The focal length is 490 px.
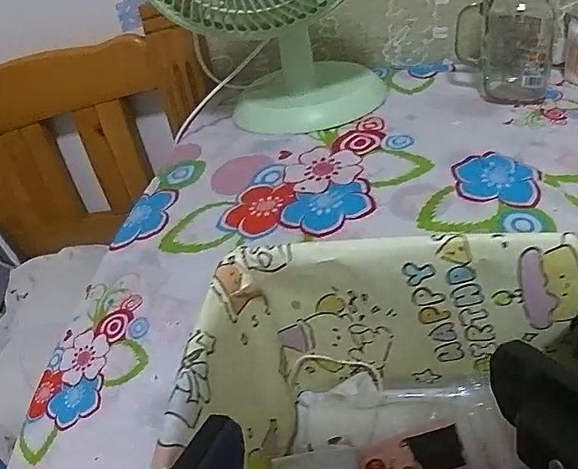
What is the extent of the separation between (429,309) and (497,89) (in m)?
0.377

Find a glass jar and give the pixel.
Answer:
(518,36)

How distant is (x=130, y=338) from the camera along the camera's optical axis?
31.2 centimetres

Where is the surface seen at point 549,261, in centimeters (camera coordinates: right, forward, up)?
(9.8, 16.6, -0.9)

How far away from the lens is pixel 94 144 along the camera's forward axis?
72.5 cm

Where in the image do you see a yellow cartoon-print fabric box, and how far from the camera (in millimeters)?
(470, 283), 178 millimeters

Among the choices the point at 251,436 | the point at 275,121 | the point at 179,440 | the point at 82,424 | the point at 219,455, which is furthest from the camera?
the point at 275,121

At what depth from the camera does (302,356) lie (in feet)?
0.710

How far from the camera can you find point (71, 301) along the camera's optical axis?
0.486 meters

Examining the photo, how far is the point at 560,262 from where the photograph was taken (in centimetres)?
16.6

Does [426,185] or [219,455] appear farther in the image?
[426,185]

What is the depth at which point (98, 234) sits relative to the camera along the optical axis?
32.00 inches

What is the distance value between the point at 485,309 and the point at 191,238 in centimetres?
25.8

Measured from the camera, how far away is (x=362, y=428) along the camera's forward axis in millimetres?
190

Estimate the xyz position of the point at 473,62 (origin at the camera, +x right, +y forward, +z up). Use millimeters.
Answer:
(220, 562, 224)

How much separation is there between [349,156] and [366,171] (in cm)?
3.3

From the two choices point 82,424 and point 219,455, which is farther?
point 82,424

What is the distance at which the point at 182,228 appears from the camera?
402 mm

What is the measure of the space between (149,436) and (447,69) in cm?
53.6
